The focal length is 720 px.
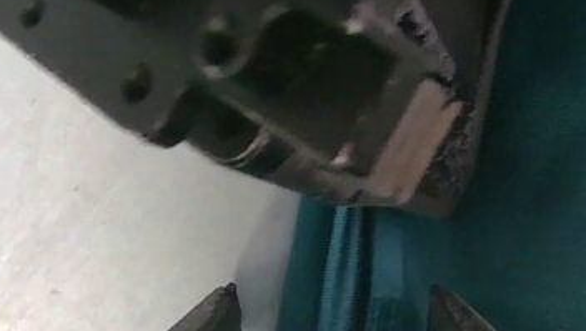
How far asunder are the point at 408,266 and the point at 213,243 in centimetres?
4.2

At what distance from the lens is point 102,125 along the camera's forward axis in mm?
150

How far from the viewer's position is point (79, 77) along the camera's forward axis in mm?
74

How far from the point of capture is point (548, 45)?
0.143 m

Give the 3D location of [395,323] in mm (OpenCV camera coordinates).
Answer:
(22, 34, 149)

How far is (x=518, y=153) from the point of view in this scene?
14.4 centimetres

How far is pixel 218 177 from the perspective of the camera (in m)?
0.153

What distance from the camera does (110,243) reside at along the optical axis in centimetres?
15.1

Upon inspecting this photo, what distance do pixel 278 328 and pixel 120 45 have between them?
95mm

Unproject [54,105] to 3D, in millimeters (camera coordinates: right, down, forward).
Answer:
(-48, -12, 149)

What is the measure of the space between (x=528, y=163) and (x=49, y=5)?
0.325 feet

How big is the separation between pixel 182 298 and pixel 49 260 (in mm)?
28

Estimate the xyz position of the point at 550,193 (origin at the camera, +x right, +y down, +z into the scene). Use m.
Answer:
(0.052, 0.006, 0.142)

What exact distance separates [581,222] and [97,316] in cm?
10.1

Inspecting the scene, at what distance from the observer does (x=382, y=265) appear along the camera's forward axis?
5.84 inches

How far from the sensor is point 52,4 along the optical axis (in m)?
0.078

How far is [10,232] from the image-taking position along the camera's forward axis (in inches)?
5.83

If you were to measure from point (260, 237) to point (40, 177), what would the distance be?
0.046 meters
